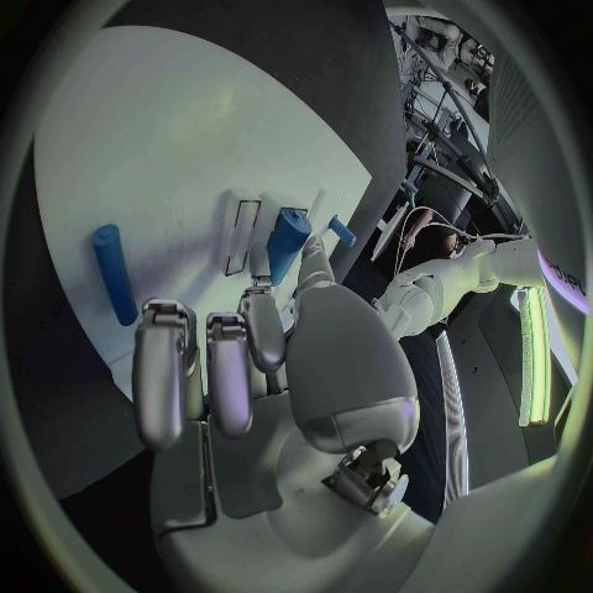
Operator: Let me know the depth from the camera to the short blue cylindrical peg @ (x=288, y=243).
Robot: It's about 5.2 inches away.
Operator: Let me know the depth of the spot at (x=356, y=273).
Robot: It's about 81.7 inches away.
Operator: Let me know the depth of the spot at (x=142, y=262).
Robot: It's about 3.0 inches away.
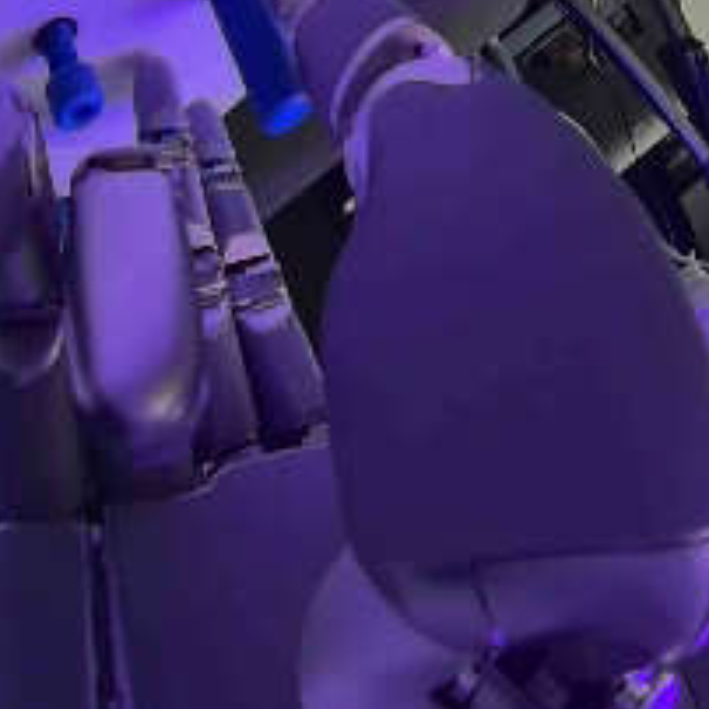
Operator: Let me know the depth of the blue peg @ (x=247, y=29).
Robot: It's about 4.1 inches away.
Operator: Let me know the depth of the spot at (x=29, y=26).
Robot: It's about 3.2 inches away.
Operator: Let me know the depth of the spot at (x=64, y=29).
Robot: It's about 3.4 inches away.
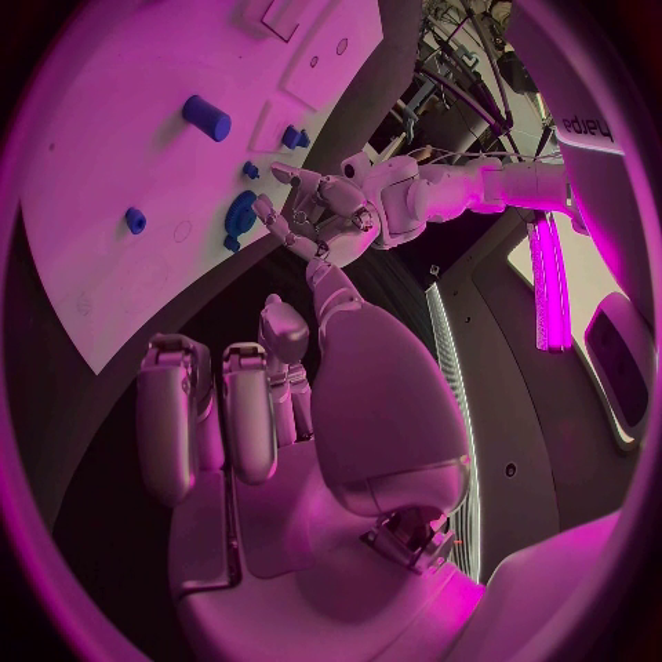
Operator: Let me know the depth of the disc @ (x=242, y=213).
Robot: It's about 9.0 inches away.
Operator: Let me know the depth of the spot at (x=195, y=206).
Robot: It's about 6.1 inches away.
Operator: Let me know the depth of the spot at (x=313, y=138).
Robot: It's about 10.5 inches away.
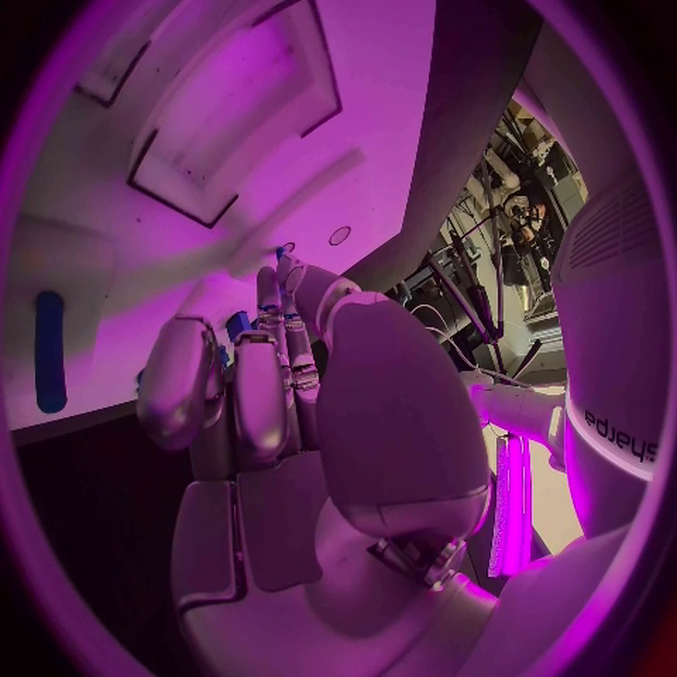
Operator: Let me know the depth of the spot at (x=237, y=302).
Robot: It's about 6.4 inches away.
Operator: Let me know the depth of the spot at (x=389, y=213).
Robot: It's about 7.3 inches away.
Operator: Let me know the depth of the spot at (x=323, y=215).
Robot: It's about 5.1 inches away.
